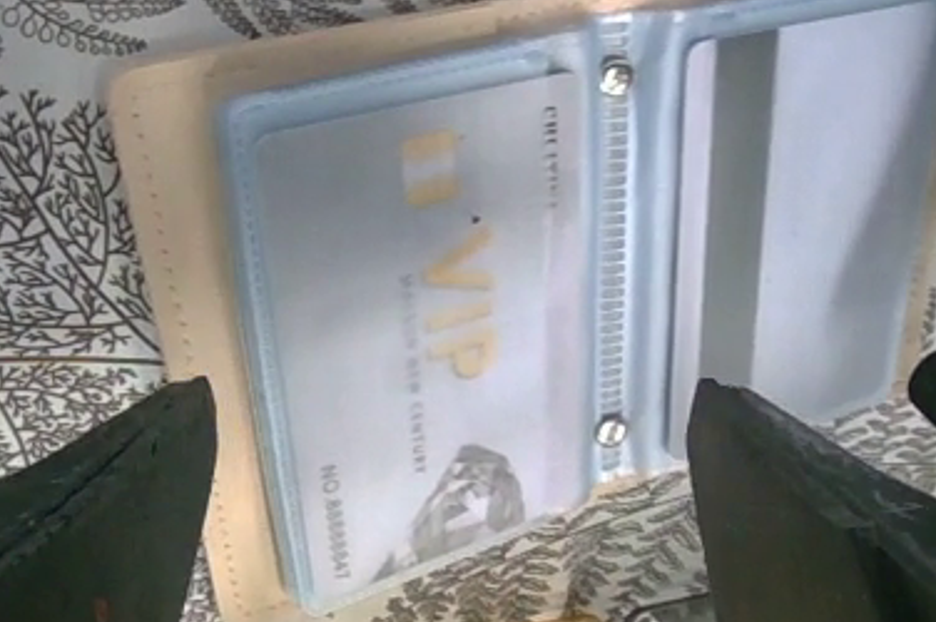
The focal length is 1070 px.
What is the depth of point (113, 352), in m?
0.16
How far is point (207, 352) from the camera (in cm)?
16.8
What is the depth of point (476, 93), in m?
0.16
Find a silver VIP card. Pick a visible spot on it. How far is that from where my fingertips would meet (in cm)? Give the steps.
Where the fingertips would meet: pixel (457, 410), depth ≈ 14.9 cm
Silver VIP card: pixel (411, 245), depth ≈ 16.6 cm
Ahead = object depth − fingertip depth = 16.6 − 14.9 = 1.7 cm
Right of the fingertips ≈ -0.7 cm
Down from the fingertips ≈ -2.3 cm
Distance = √(ahead² + right² + down²) = √(1.7² + (-0.7)² + (-2.3)²) = 2.9 cm
